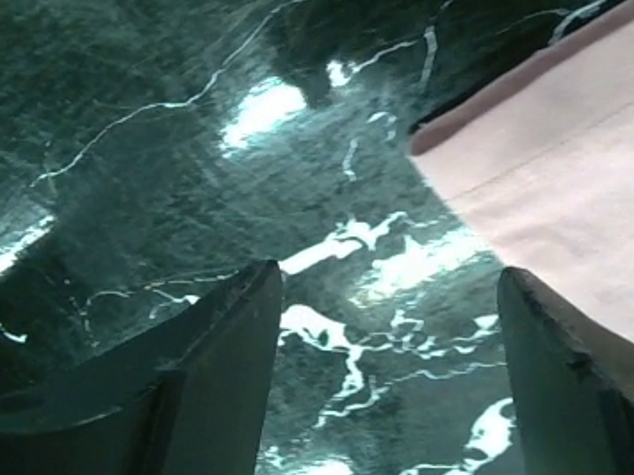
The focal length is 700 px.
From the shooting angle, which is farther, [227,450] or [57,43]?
[57,43]

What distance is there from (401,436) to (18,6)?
0.184 m

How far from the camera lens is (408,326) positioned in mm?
222

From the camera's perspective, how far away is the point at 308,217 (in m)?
0.201

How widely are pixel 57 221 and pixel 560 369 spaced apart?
0.158 metres

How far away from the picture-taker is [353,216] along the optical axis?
199 millimetres

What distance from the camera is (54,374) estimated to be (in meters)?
0.250

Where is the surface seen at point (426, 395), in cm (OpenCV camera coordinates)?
(3.8, 5.5, 24.1)

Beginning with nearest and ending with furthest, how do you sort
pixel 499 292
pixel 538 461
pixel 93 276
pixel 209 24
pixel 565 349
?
pixel 565 349
pixel 538 461
pixel 209 24
pixel 499 292
pixel 93 276

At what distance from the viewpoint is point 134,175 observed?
0.651ft

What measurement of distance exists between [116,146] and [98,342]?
3.00 inches

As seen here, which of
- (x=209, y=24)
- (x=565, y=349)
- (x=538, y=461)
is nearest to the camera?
(x=565, y=349)

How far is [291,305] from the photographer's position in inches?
8.72

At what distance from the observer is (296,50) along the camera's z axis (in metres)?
0.172

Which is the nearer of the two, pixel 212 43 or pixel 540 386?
pixel 540 386

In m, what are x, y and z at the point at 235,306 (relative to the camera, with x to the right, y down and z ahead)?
(-0.013, 0.012, 0.120)

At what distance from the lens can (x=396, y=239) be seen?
203mm

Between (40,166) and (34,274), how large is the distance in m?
0.041

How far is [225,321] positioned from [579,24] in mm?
111

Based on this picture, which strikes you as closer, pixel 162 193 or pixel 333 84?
pixel 333 84

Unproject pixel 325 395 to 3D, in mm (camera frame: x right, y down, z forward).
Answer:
(3, 55, 245)

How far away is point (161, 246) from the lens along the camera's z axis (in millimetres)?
213

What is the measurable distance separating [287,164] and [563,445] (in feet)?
0.373
